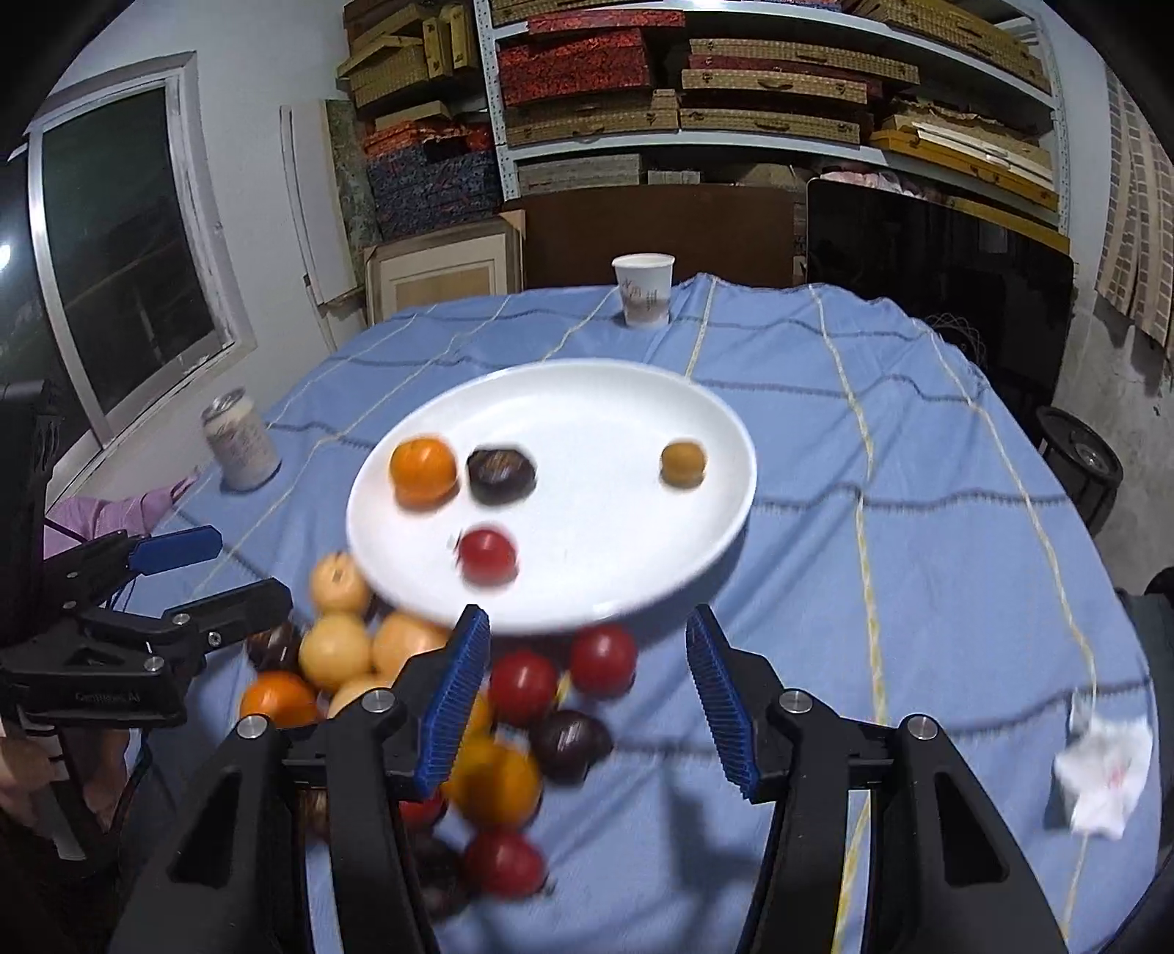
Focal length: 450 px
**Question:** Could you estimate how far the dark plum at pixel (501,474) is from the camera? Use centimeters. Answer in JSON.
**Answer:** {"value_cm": 27.6}

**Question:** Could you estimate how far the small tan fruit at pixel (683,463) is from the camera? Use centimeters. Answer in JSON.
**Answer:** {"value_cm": 27.1}

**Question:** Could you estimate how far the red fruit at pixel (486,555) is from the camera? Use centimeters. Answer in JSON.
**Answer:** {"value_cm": 22.5}

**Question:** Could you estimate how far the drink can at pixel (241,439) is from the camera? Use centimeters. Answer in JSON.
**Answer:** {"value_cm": 32.8}

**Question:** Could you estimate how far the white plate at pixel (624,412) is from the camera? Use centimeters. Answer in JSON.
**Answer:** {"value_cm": 34.3}

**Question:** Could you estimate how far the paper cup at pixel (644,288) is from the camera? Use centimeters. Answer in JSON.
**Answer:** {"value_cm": 47.7}

